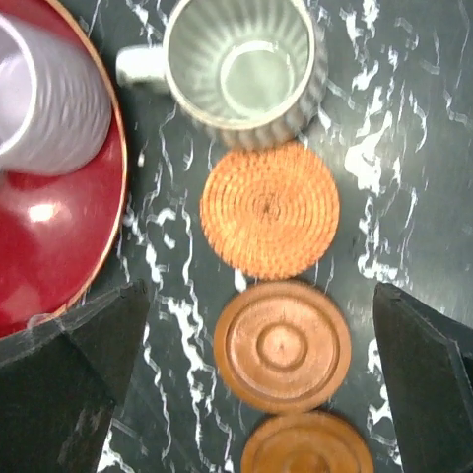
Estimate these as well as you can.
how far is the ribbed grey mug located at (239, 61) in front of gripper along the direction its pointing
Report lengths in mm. About 217 millimetres.
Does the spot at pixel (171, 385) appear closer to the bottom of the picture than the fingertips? Yes.
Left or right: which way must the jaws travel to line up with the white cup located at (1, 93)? Left.
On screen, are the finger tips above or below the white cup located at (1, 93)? Below.
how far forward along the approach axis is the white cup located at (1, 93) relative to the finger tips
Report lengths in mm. About 214 millimetres.
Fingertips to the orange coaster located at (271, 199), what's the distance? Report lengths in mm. About 185 millimetres.
